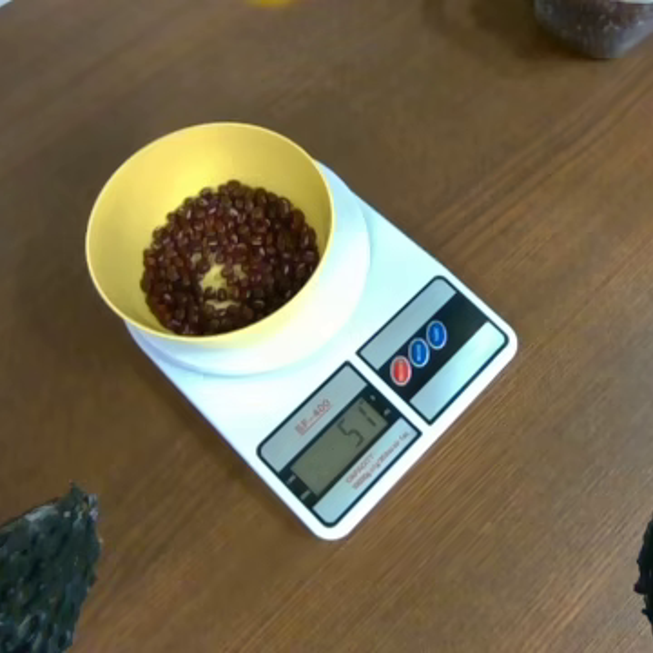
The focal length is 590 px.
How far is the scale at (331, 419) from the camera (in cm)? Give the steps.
True size ≈ 15.1 cm
Opposite edges: (227, 440), (424, 253)
Apparent size = √((424 − 227)² + (440 − 253)²) = 272 px
Depth = focal length × true size ÷ apparent size = 590 × 15.1 ÷ 272 = 32.8 cm
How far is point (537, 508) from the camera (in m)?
0.31
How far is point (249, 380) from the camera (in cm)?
31.2
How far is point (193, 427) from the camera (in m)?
0.33
